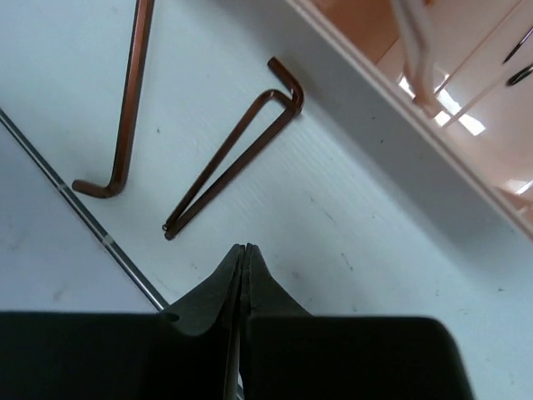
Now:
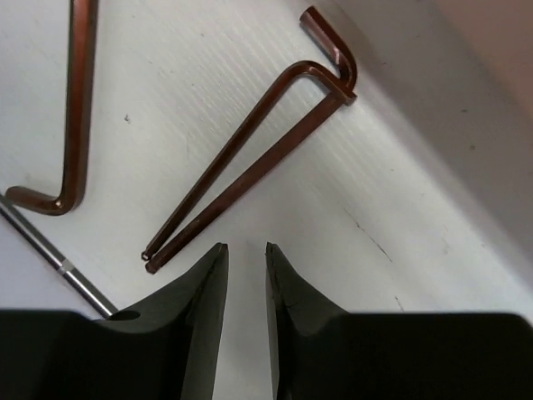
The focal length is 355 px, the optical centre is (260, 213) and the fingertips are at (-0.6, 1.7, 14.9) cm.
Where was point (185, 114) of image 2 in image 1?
[196, 126]
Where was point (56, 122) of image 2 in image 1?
[111, 134]
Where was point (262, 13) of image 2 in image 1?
[245, 62]
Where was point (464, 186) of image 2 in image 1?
[380, 168]
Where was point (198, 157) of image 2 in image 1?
[204, 154]
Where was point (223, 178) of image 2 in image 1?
[220, 167]
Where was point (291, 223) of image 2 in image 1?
[266, 199]
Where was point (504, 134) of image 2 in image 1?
[400, 132]
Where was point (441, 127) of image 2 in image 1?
[360, 129]
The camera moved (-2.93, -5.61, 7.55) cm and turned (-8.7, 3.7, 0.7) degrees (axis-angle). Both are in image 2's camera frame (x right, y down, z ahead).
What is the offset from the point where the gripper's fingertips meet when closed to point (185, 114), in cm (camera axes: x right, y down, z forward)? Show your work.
In image 1: (196, 126)
Lens distortion: small
Without the rotation = (196, 126) rotated by (8.7, -3.7, -0.7) degrees = (167, 65)
Shift in y = 65 - 114 = -49 px
Pixels from centre = 65 - 213 = -148 px
Depth = (focal length * move down - pixels from centre * move ahead) / shift = (355 * (-5.61) - (-148) * 7.55) / (-49) = (-1991.55 - (-1117.4)) / (-49) = -874.15 / (-49) = 17.8 cm
Right of the camera = (x - centre x) * depth / focal length = (185 - 260) * 17.8 / 355 = -3.8 cm
Down from the camera = (y - centre y) * depth / focal length = (114 - 213) * 17.8 / 355 = -5.0 cm
From the fingertips = (right, down, depth) - fingertips = (-3.8, -5.0, 17.8) - (-0.6, 1.7, 14.9) = (-3.2, -6.7, 2.9) cm
Between the fingers? no
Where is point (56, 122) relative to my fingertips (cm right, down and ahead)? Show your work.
In image 1: (111, 134)
Lens distortion: small
Without the rotation = (111, 134) rotated by (8.7, -3.7, -0.7) degrees = (74, 74)
Shift in y = 74 - 122 = -48 px
Pixels from centre = 74 - 213 = -139 px
Depth = (focal length * move down - pixels from centre * move ahead) / shift = (355 * (-5.61) - (-139) * 7.55) / (-48) = (-1991.55 - (-1049.45)) / (-48) = -942.1 / (-48) = 19.6 cm
Right of the camera ≈ -11.5 cm
Down from the camera ≈ -5.1 cm
From the fingertips = (right, down, depth) - fingertips = (-11.5, -5.1, 19.6) - (-0.6, 1.7, 14.9) = (-10.9, -6.8, 4.7) cm
Between the fingers? no
